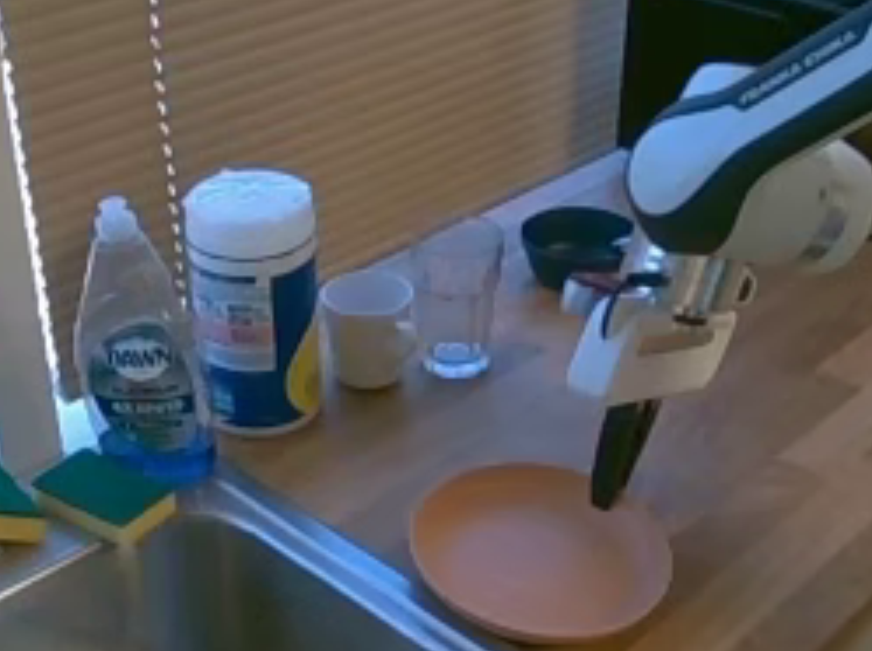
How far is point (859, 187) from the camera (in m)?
0.93
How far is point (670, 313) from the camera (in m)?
1.03
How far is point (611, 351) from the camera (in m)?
0.99
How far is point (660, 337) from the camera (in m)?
1.04
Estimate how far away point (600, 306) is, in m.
1.00
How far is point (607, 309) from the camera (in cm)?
98.5
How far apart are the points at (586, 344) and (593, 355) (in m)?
0.009
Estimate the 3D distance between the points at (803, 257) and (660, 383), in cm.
16.6
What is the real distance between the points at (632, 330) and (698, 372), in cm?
15.3
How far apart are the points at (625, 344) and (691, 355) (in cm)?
12.6
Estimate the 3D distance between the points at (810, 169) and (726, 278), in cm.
13.3
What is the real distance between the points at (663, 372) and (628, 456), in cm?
7.4
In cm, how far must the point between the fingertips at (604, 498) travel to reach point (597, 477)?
2.1
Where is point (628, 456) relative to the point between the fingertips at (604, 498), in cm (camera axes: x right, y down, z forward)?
1.5, -3.5, -2.2
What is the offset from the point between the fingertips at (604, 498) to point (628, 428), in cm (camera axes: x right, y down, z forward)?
1.2, -5.7, -3.8
